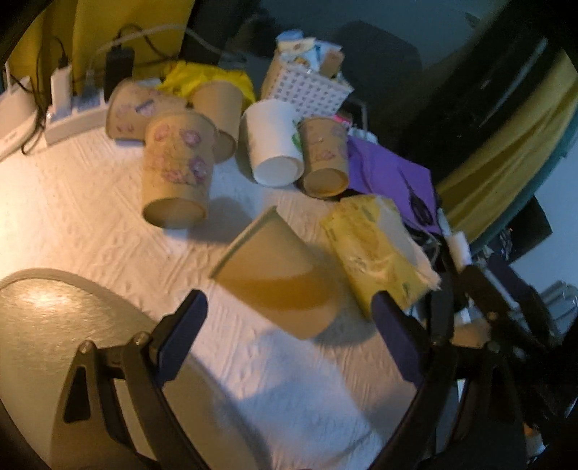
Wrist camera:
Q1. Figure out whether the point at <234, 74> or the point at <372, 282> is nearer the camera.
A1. point at <372, 282>

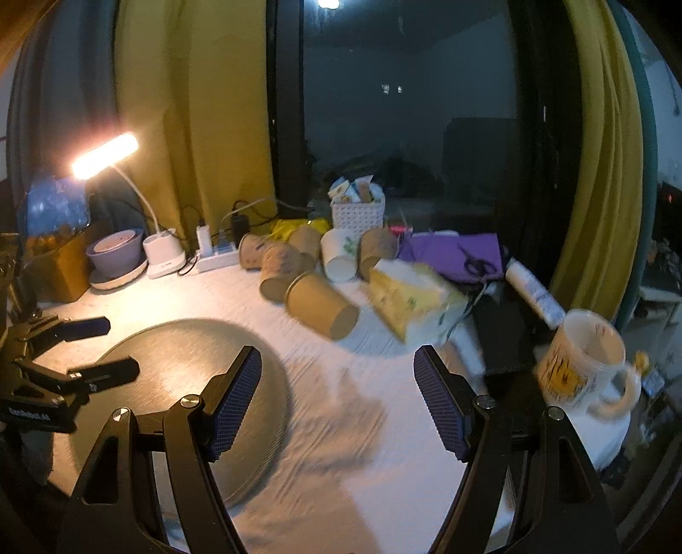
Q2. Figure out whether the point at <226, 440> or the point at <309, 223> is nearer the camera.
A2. point at <226, 440>

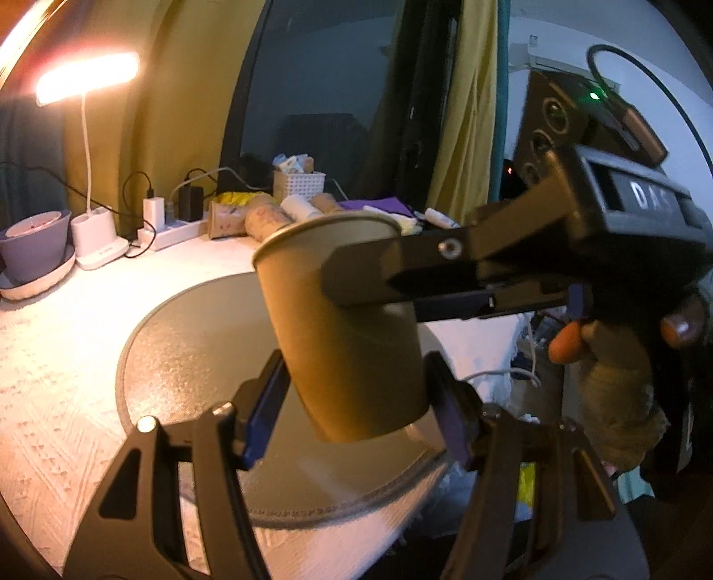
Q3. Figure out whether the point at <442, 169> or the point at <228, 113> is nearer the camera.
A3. point at <228, 113>

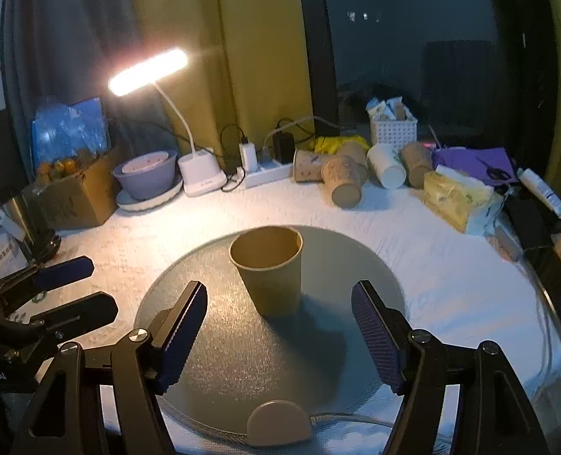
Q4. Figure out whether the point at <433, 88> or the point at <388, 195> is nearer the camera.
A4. point at <388, 195>

